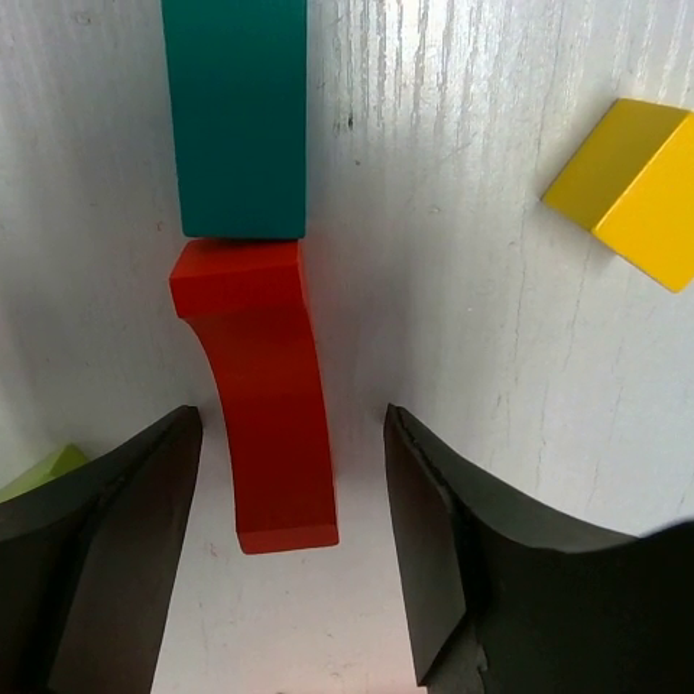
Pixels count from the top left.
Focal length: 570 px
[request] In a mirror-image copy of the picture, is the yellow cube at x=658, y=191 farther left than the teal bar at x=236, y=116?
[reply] yes
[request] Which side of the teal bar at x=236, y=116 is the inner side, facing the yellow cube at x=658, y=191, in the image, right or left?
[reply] right
